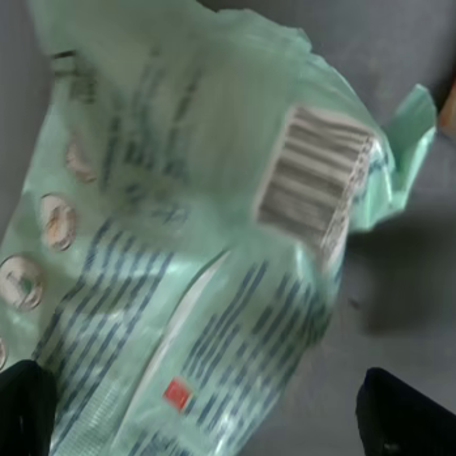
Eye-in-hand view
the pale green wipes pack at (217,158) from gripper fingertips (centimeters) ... 5.1
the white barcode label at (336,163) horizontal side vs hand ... right
